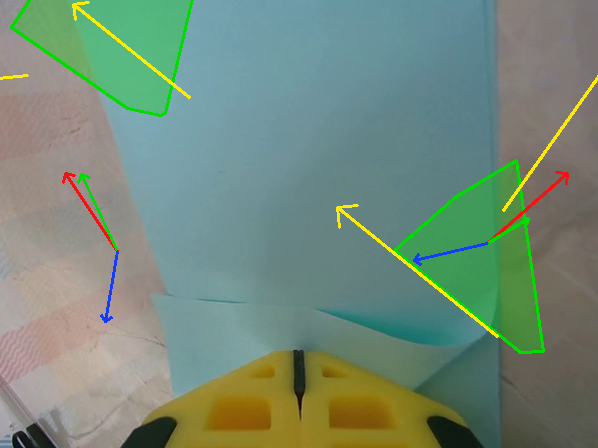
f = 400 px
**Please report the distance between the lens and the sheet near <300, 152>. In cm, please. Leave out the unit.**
7.3

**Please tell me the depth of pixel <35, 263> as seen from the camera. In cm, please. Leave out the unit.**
21.9

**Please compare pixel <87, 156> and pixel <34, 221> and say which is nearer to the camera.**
pixel <87, 156>

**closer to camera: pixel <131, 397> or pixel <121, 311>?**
pixel <121, 311>

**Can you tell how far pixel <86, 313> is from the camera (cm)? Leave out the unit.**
19.1

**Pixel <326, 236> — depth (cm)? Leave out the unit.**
7.6

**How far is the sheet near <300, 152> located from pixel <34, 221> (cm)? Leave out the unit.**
17.9

